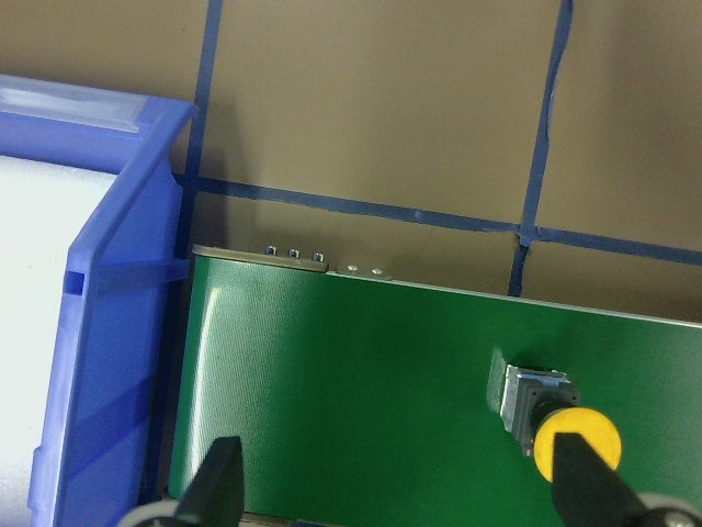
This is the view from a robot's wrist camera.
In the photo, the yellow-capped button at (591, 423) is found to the right of the gripper.
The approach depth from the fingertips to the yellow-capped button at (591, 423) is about 77 mm.
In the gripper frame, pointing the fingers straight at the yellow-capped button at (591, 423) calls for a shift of 99 mm right and 25 mm down.
